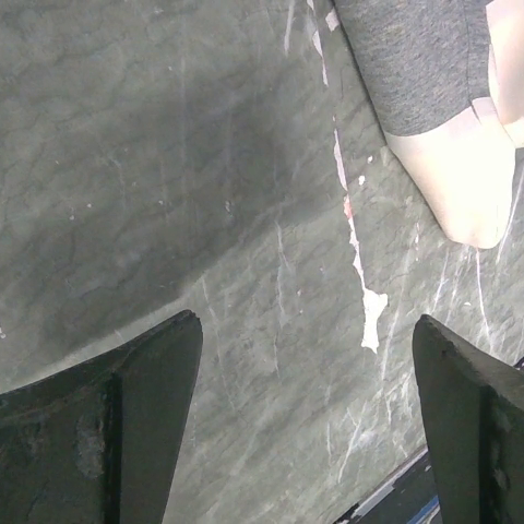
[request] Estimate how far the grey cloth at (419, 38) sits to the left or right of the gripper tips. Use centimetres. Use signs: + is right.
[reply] +3.8
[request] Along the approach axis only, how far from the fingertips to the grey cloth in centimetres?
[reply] 8.1
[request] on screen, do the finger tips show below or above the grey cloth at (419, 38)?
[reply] below
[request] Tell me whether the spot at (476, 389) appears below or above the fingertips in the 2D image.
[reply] below
